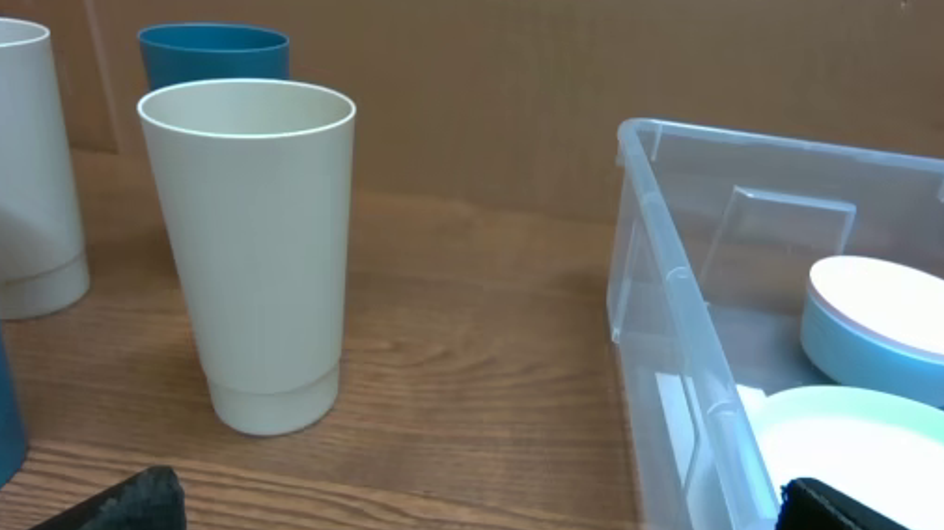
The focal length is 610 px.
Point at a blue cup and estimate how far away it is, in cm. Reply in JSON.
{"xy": [211, 55], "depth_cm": 34.5}
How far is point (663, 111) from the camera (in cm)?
55.6
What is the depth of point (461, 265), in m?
0.505
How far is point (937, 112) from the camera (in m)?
0.533
